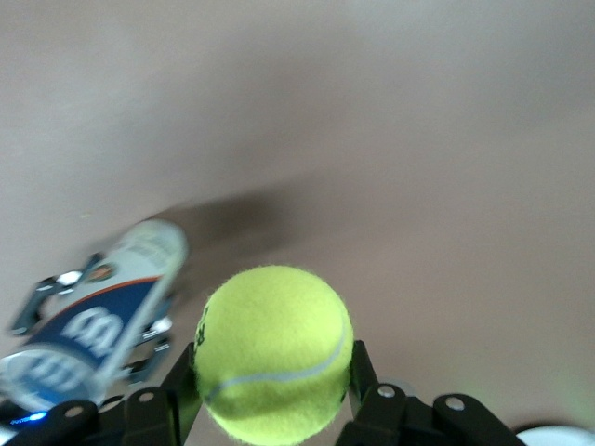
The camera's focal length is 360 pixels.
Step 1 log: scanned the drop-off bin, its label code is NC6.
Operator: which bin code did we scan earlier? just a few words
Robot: NC6
Operator: depth of pixel 263,272
Answer in cm.
Robot: I'd estimate 15.4 centimetres.
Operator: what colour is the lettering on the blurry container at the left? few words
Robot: white
Operator: Given pixel 200,18 and pixel 482,270, return the one closer to the camera.
Robot: Pretty sure it's pixel 200,18.
Operator: Tell me the distance from the camera to pixel 292,244. Answer in cm.
Robot: Estimated at 45.0 centimetres.
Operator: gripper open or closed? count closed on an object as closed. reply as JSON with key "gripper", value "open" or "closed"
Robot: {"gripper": "closed"}
Operator: Which one is farther, camera-wise: pixel 67,190 or the ball at 271,351?
Robot: The more distant is pixel 67,190.
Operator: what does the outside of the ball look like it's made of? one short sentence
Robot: It looks like fuzzy felt.
